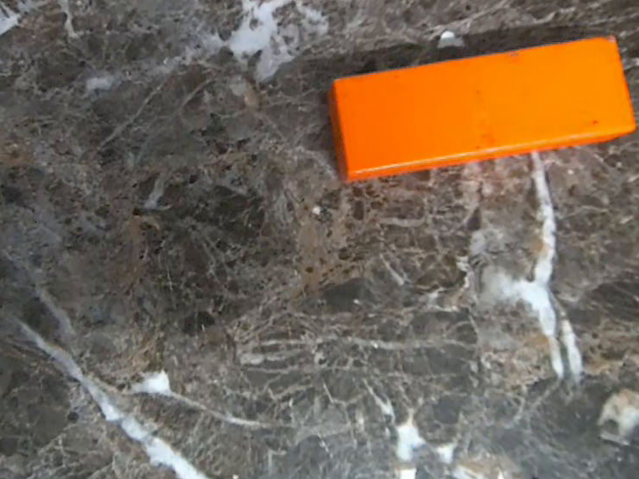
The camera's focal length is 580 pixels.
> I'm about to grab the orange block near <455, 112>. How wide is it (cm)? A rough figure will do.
3 cm
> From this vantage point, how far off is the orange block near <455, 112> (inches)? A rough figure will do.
7 in
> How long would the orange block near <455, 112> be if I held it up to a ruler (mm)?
90 mm
